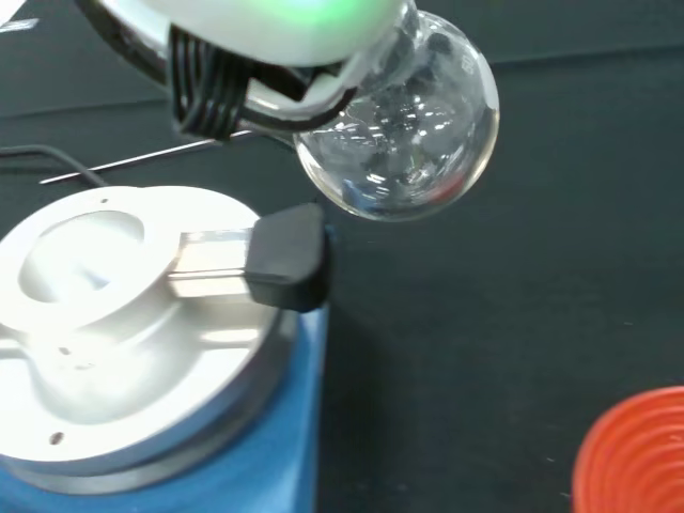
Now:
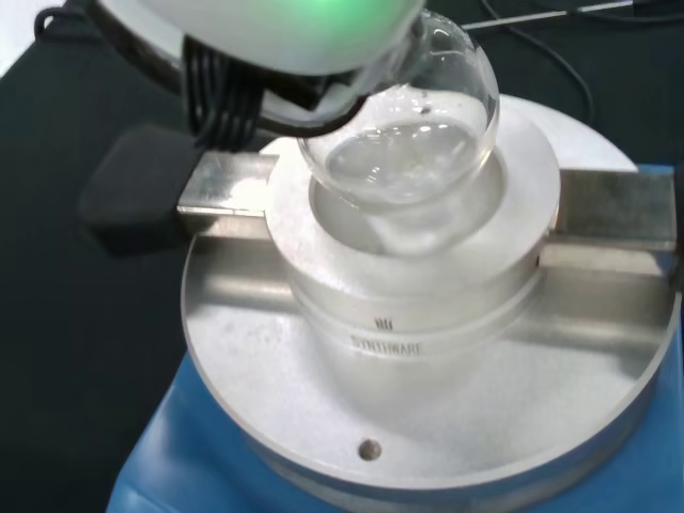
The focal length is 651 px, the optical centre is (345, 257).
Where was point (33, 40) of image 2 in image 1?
out of view
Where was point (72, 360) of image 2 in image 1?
out of view
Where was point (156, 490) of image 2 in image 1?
out of view
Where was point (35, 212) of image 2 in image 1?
out of view
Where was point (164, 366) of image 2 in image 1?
out of view
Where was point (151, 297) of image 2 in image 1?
out of view
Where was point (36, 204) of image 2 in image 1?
out of view
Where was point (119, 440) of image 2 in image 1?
out of view
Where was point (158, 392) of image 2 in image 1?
out of view
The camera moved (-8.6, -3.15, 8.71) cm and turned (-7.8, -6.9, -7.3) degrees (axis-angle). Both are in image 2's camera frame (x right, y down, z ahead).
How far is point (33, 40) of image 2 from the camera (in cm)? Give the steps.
Same point in image 1: out of view, so can't triangulate
Depth ≈ 46.3 cm
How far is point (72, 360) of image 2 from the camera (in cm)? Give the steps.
Same point in image 1: out of view, so can't triangulate
Depth ≈ 29.4 cm
